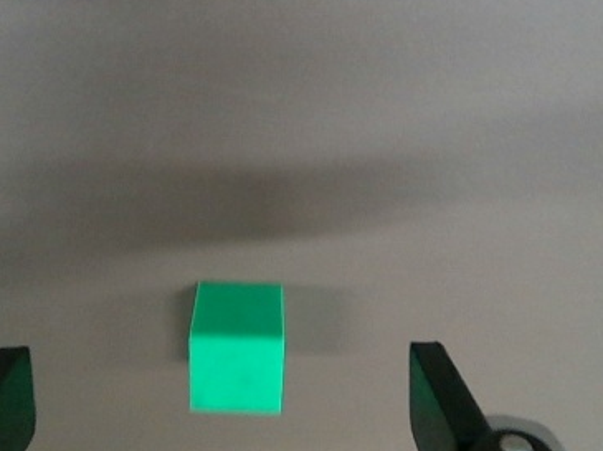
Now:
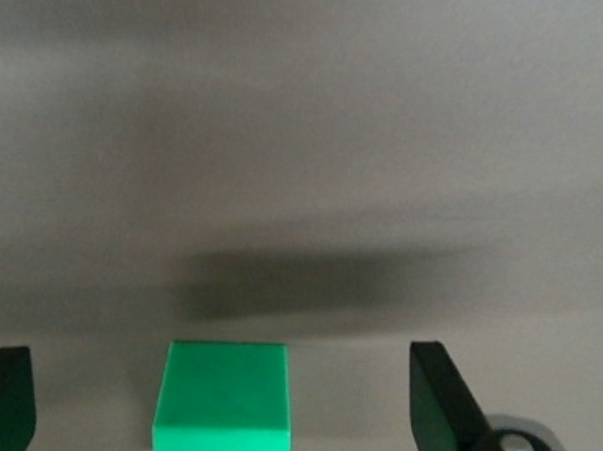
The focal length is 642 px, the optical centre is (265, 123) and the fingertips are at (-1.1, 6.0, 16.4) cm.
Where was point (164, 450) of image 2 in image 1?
[196, 351]
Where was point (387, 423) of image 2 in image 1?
[371, 325]
